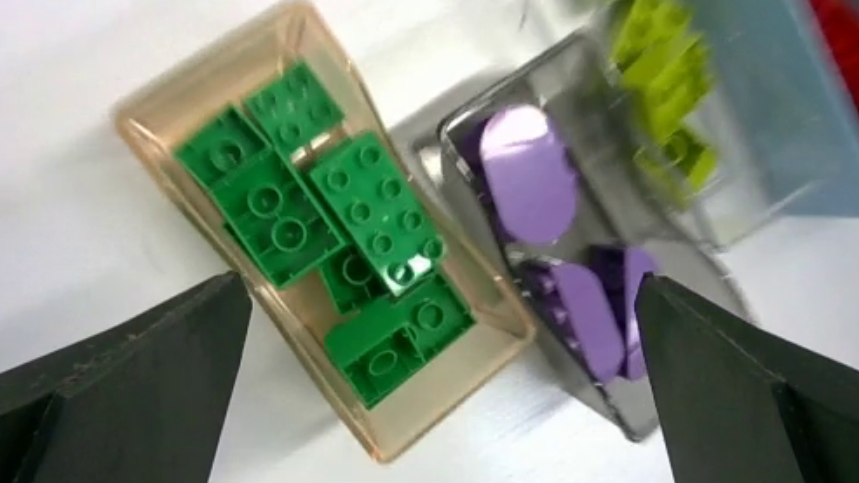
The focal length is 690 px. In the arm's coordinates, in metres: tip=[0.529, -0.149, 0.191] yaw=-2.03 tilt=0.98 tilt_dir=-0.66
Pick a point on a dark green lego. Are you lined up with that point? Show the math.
Dark green lego: at (295, 107)
Where the gripper would land if it went straight down: (356, 273)
Gap right in the picture: about -0.026 m
Gap up in the picture: about 0.070 m
Picture right, in the arm's axes = (cos(yaw), sin(yaw)) = (cos(-2.03), sin(-2.03)) = (-0.443, -0.896)
Picture up, in the arm's axes = (-sin(yaw), cos(yaw)) = (0.896, -0.443)
Move = gap right * picture right + gap up * picture up = -0.026 * (-0.443, -0.896) + 0.070 * (0.896, -0.443) = (0.074, -0.008) m
Target = tip + move = (0.529, -0.149) + (0.074, -0.008) = (0.603, -0.157) m
Distance to move = sqrt(0.074^2 + (-0.008)^2) = 0.074 m
Lined up (within 0.02 m)? 0.074 >= 0.02, so no
